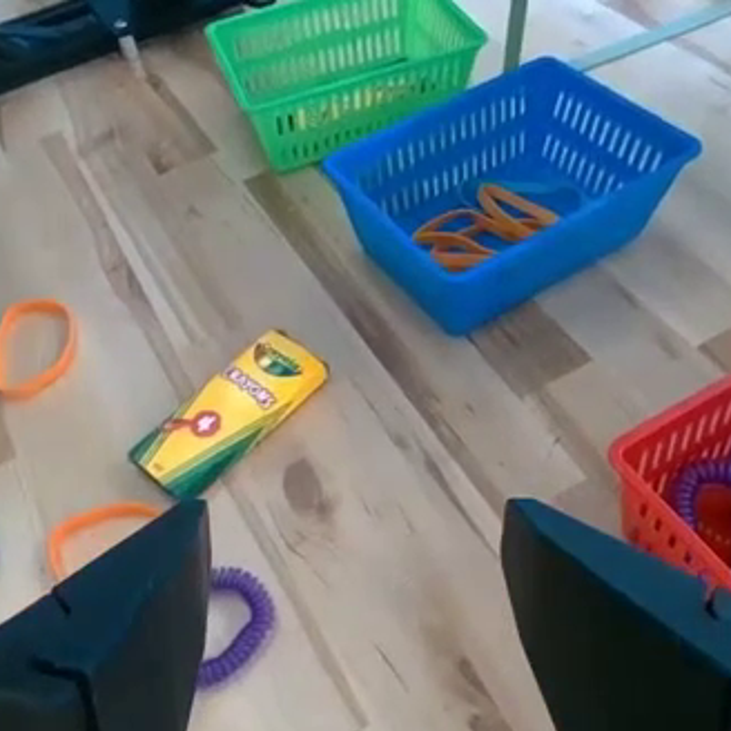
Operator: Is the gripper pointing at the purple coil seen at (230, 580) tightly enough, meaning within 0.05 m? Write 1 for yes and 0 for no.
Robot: 0
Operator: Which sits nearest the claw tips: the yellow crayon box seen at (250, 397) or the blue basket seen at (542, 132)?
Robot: the yellow crayon box
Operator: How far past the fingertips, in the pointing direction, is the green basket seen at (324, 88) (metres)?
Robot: 0.364 m
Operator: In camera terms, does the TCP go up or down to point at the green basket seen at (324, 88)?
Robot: up
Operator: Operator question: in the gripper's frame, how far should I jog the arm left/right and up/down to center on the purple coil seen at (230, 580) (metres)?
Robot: left: 0.040 m, down: 0.120 m
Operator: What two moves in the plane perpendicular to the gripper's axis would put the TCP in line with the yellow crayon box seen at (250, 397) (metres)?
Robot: left: 0.035 m, down: 0.064 m
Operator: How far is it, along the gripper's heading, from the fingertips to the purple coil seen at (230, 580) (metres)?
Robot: 0.158 m
